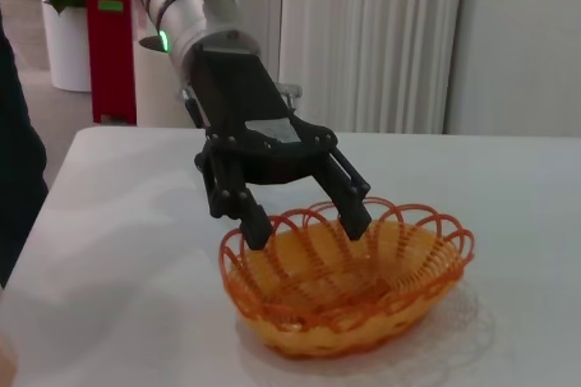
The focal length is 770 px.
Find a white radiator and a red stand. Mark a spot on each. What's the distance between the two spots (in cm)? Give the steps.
White radiator: at (373, 26), depth ≈ 161.5 cm
Red stand: at (111, 45), depth ≈ 322.1 cm
Offset in the image plane ≈ 113.7 cm
Depth offset = 322.1 − 161.5 = 160.6 cm
Straight-line distance = √(offset in the image plane² + depth offset²) = √(113.7² + 160.6²) = 196.8 cm
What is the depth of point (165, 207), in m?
0.63
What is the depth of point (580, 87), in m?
1.01
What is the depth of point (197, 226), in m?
0.59
